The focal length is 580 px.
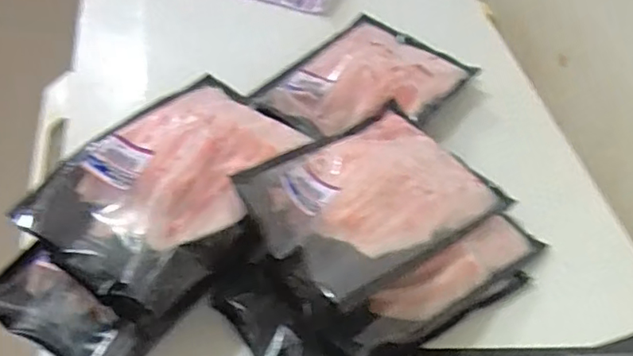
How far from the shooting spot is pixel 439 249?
0.562m

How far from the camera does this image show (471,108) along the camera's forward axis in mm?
799

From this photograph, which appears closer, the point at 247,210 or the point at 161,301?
the point at 161,301

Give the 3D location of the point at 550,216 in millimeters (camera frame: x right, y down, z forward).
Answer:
(280, 46, 692)

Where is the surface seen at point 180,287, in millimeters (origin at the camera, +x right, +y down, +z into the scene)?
(-116, 93, 489)

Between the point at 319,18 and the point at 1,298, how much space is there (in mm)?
602

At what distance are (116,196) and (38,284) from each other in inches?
4.73

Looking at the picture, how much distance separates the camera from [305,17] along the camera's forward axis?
91.5cm

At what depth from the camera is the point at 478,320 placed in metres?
0.583

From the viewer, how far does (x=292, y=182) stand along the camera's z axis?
1.884 feet

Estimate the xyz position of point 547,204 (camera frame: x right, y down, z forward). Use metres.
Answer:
(0.283, 0.033, 0.706)

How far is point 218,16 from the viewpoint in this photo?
0.905 meters

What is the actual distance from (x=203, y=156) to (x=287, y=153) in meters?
0.088

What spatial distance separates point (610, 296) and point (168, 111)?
505 millimetres

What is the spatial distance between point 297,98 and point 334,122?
0.190ft

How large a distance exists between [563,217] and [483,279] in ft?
0.582

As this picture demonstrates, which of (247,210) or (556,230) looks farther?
(556,230)

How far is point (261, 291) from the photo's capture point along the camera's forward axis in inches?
21.05

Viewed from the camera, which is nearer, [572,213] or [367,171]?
[367,171]

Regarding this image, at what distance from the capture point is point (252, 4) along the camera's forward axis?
92.2 cm

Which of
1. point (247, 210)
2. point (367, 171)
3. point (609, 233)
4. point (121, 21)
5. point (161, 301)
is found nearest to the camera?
point (161, 301)

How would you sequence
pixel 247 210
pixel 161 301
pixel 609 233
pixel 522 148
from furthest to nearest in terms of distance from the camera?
1. pixel 522 148
2. pixel 609 233
3. pixel 247 210
4. pixel 161 301

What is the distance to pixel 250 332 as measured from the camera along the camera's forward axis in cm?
54.5
